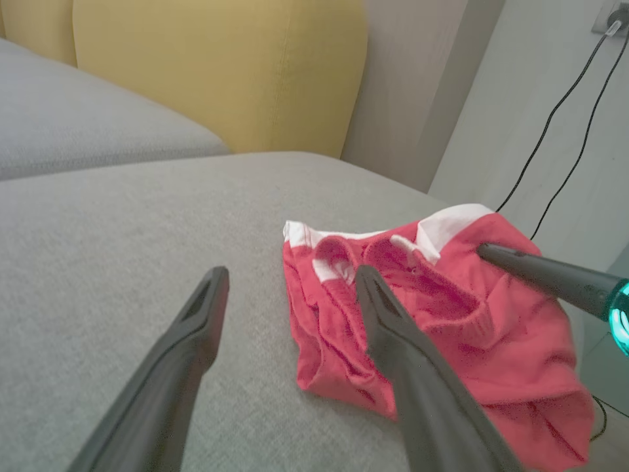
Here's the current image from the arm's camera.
The depth of the surface at (289, 67) is 62.9 cm.
The distance from the garment near (461, 315) to the surface at (289, 67) is 59.6 cm.
The surface at (316, 170) sits 47.5 cm from the camera.
As the crow flies, the surface at (316, 170) to the surface at (379, 108) is 45.1 cm.
The scene depth at the garment near (461, 315) is 18.0 cm.
In this image, the depth of the surface at (597, 49) is roughly 68.3 cm.
Comparing how far the surface at (135, 124) and the surface at (99, 335) are from the camera, the farther is the surface at (135, 124).
In camera coordinates, the surface at (379, 108) has a depth of 83.2 cm.
